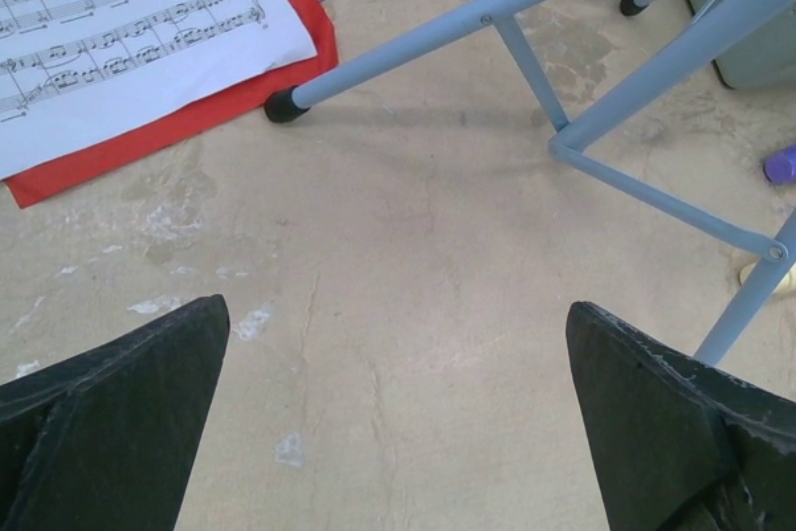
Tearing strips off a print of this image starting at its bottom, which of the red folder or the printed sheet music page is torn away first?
the red folder
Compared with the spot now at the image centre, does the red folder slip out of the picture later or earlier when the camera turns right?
earlier
